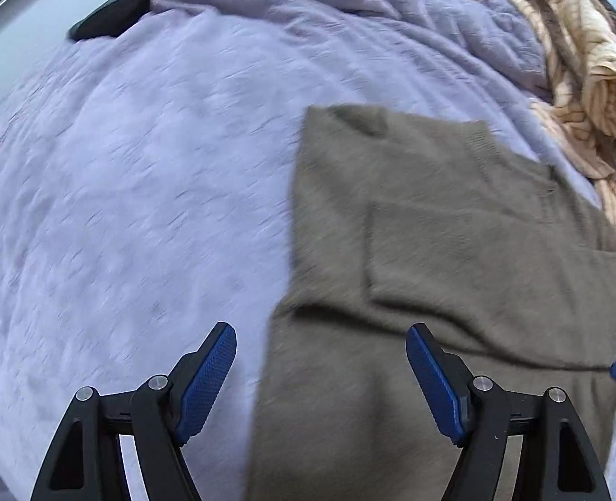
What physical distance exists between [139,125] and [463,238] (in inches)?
10.42

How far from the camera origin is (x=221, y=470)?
11.0 cm

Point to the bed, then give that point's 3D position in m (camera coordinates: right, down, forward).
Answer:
(138, 193), at (-0.120, -0.040, 0.169)

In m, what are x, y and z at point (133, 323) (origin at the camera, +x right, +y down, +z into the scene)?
(-0.103, 0.042, 0.137)

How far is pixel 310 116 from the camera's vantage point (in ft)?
0.640

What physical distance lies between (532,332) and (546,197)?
0.493ft

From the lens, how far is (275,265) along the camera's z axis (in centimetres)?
16.2

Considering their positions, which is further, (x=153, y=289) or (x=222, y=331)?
(x=153, y=289)

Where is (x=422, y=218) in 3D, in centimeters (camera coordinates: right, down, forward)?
(7.1, -2.0, 16.3)

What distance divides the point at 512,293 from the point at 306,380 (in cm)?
14.6

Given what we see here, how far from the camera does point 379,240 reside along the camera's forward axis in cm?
15.7

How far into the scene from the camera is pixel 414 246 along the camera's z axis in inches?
6.08

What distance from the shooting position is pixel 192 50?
0.760ft

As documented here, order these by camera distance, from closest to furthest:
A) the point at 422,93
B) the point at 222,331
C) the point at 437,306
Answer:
the point at 222,331
the point at 437,306
the point at 422,93

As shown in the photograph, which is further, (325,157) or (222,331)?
(325,157)

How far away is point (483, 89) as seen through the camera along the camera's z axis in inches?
10.02

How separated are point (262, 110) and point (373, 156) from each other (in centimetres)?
9.8

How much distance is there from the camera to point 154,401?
0.062 m
